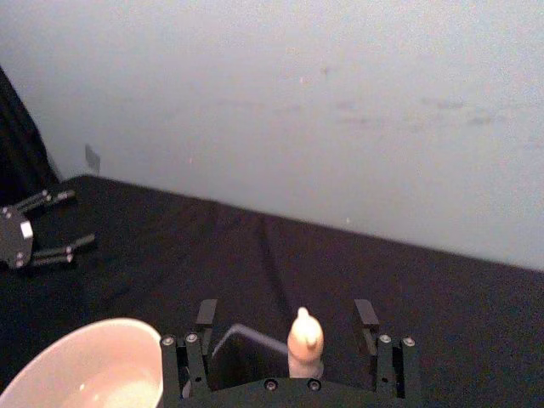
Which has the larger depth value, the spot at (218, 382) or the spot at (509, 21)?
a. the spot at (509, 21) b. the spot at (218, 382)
a. the spot at (509, 21)
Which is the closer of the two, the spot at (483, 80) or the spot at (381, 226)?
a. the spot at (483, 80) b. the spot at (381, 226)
a. the spot at (483, 80)
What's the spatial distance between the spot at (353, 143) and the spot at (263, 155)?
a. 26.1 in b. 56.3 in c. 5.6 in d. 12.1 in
c. 5.6 in
